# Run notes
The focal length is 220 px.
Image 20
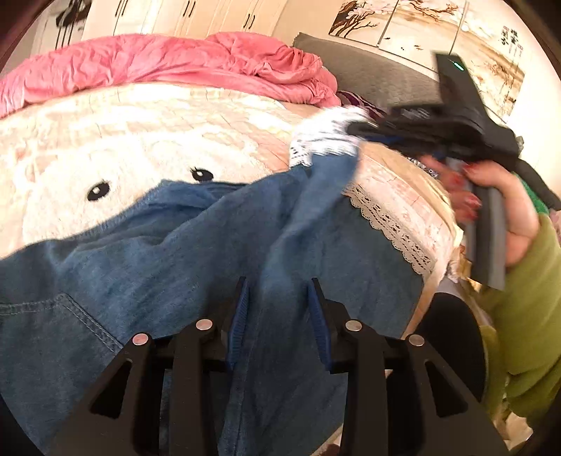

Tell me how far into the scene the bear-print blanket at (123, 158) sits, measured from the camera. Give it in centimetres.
From the lens, the bear-print blanket at (123, 158) is about 19.6 cm away.
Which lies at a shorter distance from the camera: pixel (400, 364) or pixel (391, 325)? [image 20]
From the camera's viewpoint, the closer of pixel (400, 364) and pixel (391, 325) is pixel (400, 364).
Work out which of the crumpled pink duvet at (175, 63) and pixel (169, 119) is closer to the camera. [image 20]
Checking the crumpled pink duvet at (175, 63) against pixel (169, 119), the one with less depth is pixel (169, 119).
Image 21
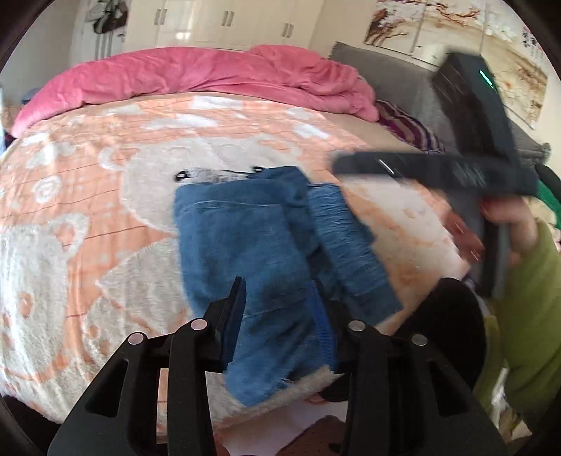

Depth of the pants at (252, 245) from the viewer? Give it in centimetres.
The estimated depth of the pants at (252, 245) from the camera is 16.2 cm.
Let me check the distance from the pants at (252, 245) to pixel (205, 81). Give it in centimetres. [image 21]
Between the pants at (252, 245) and pixel (205, 81), the distance is 80.9 cm.
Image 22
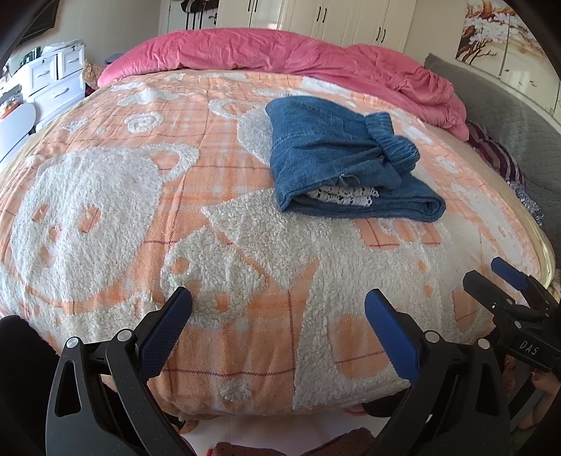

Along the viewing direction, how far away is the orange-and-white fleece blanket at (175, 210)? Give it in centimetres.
From the viewpoint of this photo, the orange-and-white fleece blanket at (175, 210) is 14.4 cm away.
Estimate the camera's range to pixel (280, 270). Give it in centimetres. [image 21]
Pixel (280, 270) appears at a camera distance of 15.1 cm.
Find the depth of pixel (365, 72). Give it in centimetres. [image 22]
Pixel (365, 72) lies at roughly 65.2 cm from the camera.
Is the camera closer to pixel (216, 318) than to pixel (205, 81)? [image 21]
yes
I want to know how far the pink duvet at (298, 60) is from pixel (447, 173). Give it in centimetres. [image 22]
The vector from the pink duvet at (298, 60) to pixel (447, 173) has a length of 68.3 cm.
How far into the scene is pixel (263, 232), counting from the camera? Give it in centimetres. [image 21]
Measured from the camera, pixel (263, 232) is 16.7 cm away.
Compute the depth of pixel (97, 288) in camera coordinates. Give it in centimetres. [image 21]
From the lens, pixel (97, 288) is about 13.0 cm away.
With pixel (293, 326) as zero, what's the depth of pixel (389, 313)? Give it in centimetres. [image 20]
Behind pixel (293, 326), at a greater camera distance, sits pixel (389, 313), by 4.3 cm.
